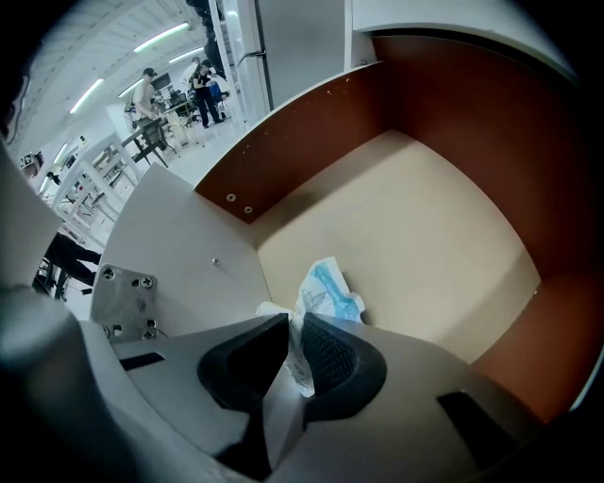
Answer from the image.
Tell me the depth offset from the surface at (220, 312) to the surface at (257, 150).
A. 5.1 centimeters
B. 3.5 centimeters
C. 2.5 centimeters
B.
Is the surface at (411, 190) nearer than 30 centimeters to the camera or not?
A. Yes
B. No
A.
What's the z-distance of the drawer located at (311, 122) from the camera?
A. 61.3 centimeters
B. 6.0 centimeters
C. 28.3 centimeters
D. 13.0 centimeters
D.
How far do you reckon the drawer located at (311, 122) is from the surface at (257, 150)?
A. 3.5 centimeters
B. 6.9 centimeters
B.
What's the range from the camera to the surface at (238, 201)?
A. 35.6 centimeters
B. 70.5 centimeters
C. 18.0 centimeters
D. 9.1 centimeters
C.
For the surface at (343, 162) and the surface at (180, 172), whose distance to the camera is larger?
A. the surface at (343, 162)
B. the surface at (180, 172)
B.
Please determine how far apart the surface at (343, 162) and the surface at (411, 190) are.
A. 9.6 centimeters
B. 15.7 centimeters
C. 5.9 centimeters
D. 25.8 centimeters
A.
